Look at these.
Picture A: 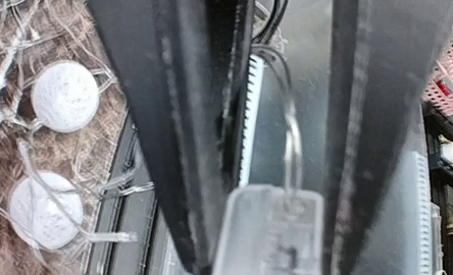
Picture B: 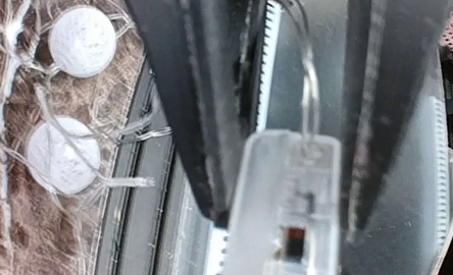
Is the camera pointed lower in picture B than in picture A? yes
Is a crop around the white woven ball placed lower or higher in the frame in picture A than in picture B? lower
